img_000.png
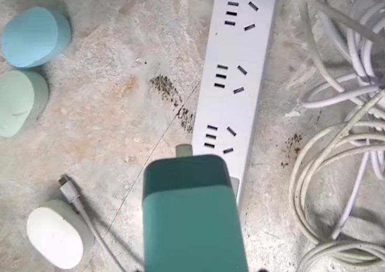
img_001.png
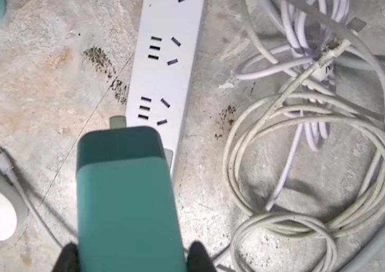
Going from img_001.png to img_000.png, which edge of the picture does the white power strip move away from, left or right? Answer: left
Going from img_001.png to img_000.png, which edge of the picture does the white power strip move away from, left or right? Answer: left
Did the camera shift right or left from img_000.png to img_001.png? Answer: right
